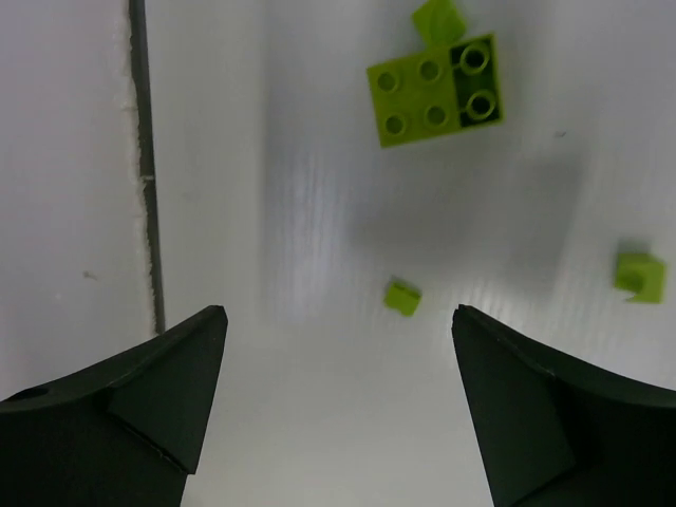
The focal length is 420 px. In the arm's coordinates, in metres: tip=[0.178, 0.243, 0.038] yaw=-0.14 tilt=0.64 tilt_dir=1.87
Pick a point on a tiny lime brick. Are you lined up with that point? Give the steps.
Tiny lime brick: at (401, 297)
Going straight down, the gripper lands at: (374, 271)
Error right in the picture ≈ 0.016 m
Error up in the picture ≈ -0.010 m
Picture right, in the arm's axes = (cos(yaw), sin(yaw)) = (cos(-0.14), sin(-0.14)) = (0.990, -0.140)
Picture up, in the arm's axes = (-sin(yaw), cos(yaw)) = (0.140, 0.990)
Move = error right · picture right + error up · picture up = 0.016 · (0.990, -0.140) + (-0.010) · (0.140, 0.990) = (0.014, -0.012) m
Target = tip + move = (0.178, 0.243) + (0.014, -0.012) = (0.192, 0.231) m
Length of the move = √(0.014² + (-0.012)²) = 0.018 m
Lined up (within 0.02 m)? 0.018 < 0.02, so yes
